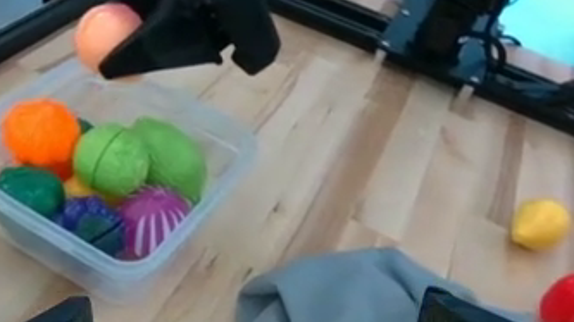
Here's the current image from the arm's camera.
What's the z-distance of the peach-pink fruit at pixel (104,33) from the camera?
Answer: 364 mm
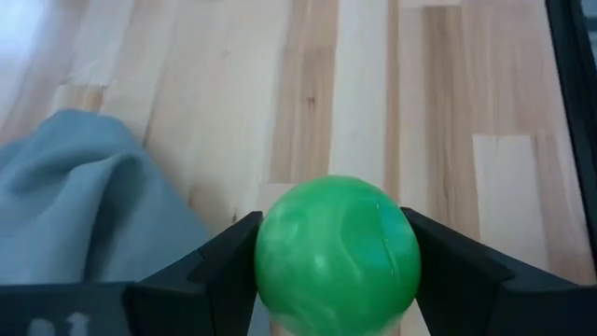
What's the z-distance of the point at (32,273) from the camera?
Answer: 125 mm
